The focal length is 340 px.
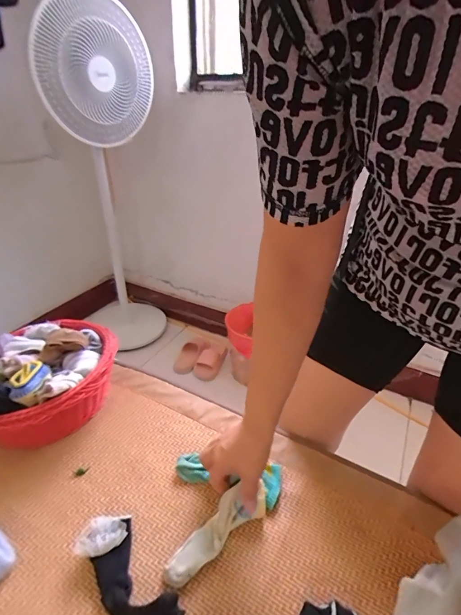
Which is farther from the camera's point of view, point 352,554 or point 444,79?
point 352,554

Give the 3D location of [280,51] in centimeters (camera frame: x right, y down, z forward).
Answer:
(3.0, -15.5, 21.3)

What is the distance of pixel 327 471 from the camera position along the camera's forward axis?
0.55 m

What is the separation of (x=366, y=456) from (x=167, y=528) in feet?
2.98

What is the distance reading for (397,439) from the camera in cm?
117.3

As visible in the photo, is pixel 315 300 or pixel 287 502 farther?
pixel 287 502

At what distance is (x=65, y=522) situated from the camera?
47.5 centimetres

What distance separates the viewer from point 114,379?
0.70 metres

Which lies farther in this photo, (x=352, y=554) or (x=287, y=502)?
(x=287, y=502)

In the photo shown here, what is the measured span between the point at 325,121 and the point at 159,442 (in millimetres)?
531

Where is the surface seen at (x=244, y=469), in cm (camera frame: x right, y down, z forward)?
(1.7, 20.6, 43.1)

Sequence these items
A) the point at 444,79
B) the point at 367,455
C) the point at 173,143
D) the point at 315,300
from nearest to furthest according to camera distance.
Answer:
the point at 444,79 < the point at 315,300 < the point at 367,455 < the point at 173,143

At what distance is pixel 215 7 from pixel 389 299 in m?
1.31

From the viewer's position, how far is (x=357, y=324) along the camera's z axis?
61.4cm

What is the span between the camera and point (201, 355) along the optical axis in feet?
4.66

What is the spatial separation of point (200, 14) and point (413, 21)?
1.32m

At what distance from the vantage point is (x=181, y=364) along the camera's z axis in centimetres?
138.8

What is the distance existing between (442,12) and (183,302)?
60.49 inches

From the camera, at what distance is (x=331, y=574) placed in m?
0.43

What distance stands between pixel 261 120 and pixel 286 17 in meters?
0.06

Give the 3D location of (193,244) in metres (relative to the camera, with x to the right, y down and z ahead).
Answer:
(-0.171, -0.289, 1.579)

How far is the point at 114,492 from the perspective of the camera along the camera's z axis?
513mm

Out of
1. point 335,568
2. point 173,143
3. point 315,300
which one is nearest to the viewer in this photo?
point 315,300
